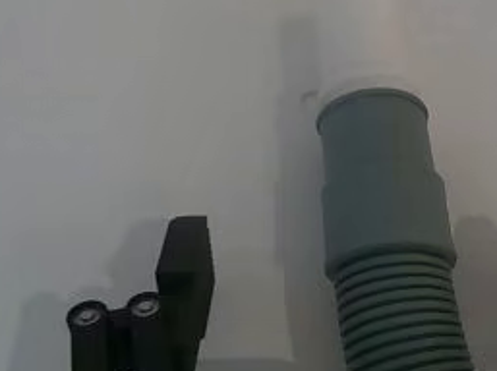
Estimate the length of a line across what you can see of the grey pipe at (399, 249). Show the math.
Real size ≈ 2.6 cm
Endpoints: (326, 263), (451, 240)
Apparent size = √((451 − 326)² + (263 − 240)²) = 127 px
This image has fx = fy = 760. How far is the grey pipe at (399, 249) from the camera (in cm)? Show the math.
Depth = focal length × real size ÷ apparent size = 760 × 2.6 ÷ 127 = 15.6 cm
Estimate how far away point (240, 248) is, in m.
0.18
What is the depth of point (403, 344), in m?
0.15
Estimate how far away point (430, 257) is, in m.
0.15
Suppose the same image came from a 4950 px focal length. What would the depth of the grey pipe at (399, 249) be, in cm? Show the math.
Depth = focal length × real size ÷ apparent size = 4950 × 2.6 ÷ 127 = 101.3 cm
